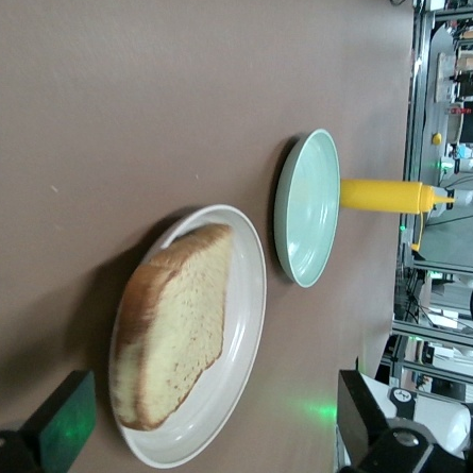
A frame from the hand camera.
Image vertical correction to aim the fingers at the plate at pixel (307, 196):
up
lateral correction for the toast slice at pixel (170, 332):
left
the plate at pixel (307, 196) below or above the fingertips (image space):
above
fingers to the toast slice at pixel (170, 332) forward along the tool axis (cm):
7.3
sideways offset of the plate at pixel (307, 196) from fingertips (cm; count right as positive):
9.5
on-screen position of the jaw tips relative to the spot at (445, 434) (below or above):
above
